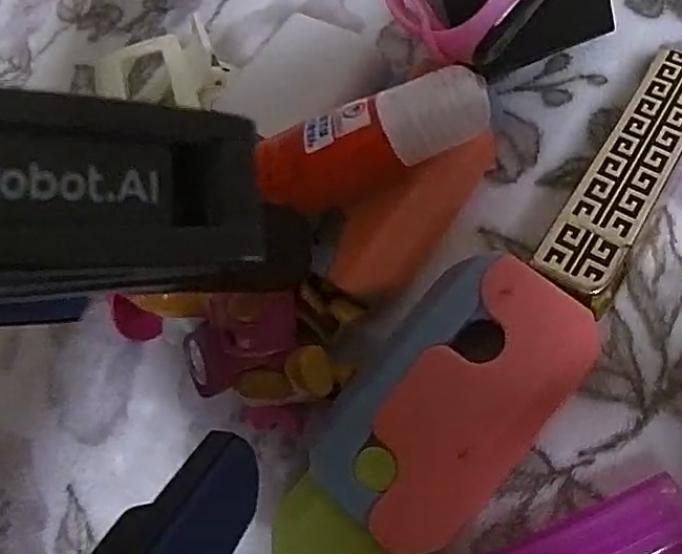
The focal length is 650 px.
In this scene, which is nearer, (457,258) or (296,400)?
(296,400)

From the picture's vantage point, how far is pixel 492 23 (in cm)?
15.0

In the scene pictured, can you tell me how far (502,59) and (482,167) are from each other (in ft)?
0.11

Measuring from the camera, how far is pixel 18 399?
21.3 cm

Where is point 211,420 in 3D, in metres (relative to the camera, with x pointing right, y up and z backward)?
(-0.039, -0.041, -0.182)

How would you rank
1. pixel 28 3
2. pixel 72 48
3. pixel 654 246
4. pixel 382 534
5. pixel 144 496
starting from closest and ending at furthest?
1. pixel 382 534
2. pixel 654 246
3. pixel 144 496
4. pixel 72 48
5. pixel 28 3

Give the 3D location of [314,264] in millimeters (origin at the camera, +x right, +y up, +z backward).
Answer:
(-7, 3, -167)

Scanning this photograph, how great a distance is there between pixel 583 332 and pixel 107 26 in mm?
263

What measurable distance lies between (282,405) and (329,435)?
0.02 m

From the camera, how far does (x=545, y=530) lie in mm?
131

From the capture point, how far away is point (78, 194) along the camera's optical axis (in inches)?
2.93

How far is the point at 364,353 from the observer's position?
17.2 centimetres

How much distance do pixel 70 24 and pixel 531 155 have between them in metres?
0.25

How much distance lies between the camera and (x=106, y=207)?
0.254 ft

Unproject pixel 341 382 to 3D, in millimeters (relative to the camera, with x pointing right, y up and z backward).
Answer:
(0, -26, -157)

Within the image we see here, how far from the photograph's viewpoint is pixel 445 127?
0.480 ft

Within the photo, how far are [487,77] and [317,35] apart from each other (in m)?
0.05

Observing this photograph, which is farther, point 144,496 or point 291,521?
point 144,496

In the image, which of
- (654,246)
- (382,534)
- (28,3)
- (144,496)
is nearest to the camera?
(382,534)

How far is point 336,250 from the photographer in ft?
0.54

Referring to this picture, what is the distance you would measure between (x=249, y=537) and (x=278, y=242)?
8.0cm

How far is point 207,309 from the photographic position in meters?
0.16
